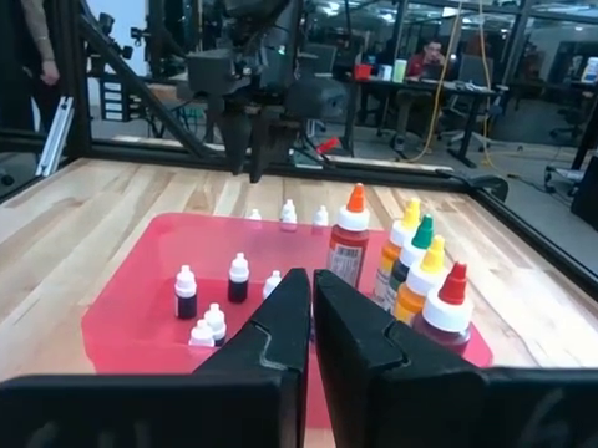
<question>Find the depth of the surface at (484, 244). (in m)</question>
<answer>0.58</answer>
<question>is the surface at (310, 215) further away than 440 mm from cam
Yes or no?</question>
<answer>Yes</answer>
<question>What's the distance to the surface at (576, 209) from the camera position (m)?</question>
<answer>3.22</answer>
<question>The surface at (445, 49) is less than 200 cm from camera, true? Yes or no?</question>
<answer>No</answer>
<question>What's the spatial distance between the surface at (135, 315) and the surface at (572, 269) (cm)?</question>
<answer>50</answer>
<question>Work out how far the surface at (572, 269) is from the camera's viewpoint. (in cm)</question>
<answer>51</answer>
